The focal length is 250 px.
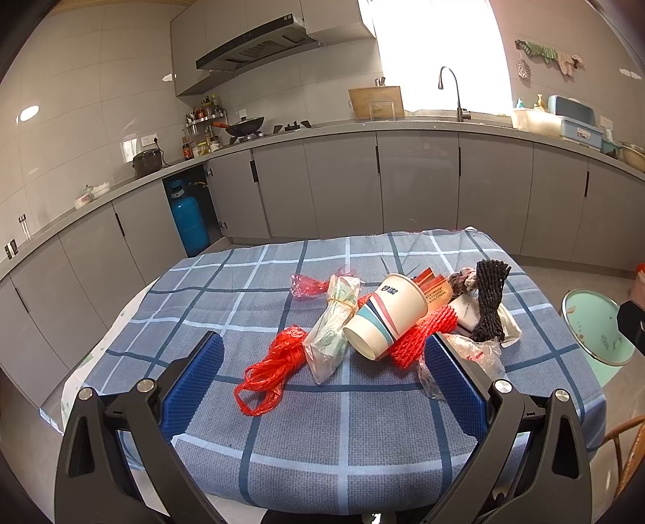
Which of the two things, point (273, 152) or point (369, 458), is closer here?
point (369, 458)

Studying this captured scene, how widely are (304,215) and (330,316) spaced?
1326mm

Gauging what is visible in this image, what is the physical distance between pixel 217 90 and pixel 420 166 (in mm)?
2047

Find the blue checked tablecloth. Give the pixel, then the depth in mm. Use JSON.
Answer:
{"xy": [342, 443], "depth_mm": 211}

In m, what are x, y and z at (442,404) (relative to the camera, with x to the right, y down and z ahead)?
(0.137, 0.159, 0.229)

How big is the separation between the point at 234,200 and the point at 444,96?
168.6 cm

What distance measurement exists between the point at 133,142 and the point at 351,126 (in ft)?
5.72

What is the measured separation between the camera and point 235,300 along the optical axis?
465 millimetres

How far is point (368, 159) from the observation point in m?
1.22

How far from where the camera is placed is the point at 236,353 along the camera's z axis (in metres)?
0.34

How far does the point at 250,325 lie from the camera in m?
0.40

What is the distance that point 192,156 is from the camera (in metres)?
1.86

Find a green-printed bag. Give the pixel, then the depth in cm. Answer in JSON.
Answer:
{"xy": [332, 331], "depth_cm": 28.2}

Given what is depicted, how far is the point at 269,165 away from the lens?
4.800ft

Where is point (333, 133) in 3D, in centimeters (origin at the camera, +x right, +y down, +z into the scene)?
(5.6, -70.6, 120.3)

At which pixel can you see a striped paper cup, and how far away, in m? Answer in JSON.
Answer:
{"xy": [387, 317], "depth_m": 0.253}

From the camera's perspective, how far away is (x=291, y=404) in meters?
0.26

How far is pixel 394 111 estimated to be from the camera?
134.9cm

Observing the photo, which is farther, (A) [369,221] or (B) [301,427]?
(A) [369,221]

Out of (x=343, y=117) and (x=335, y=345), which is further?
(x=343, y=117)
